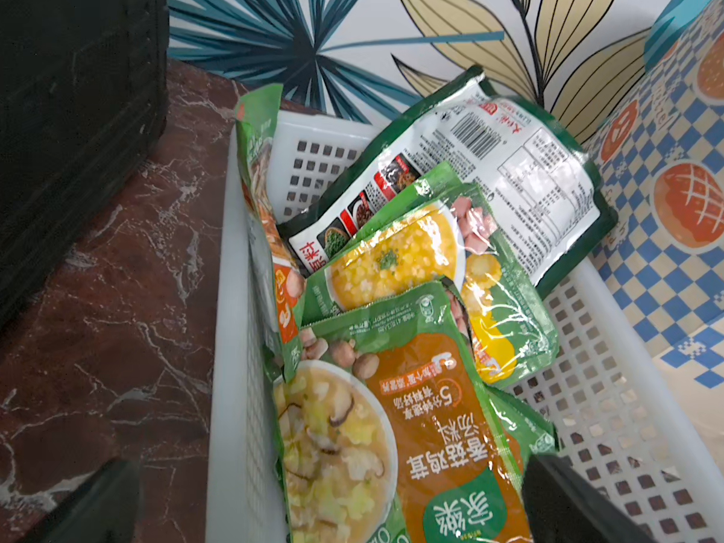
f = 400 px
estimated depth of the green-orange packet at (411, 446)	23.5 cm.
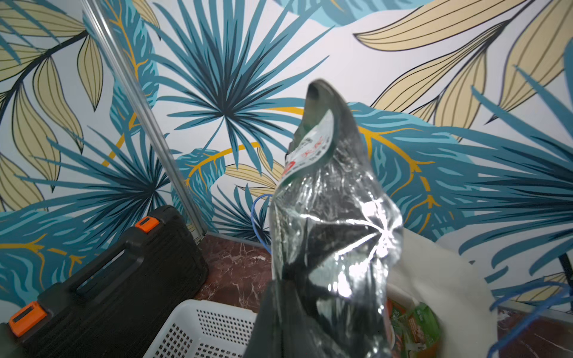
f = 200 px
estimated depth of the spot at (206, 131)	61.6 cm.
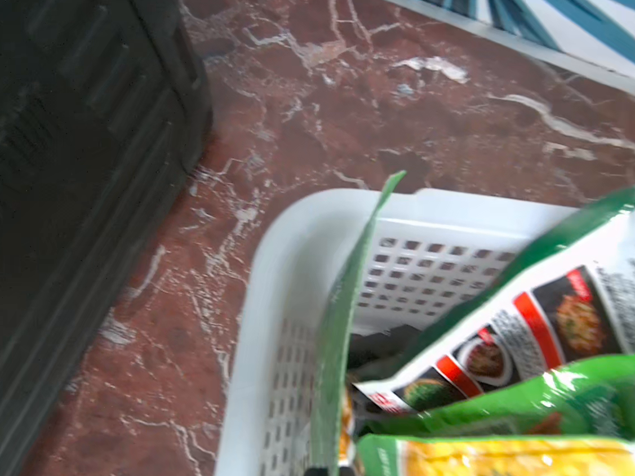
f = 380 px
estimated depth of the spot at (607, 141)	28.6 cm.
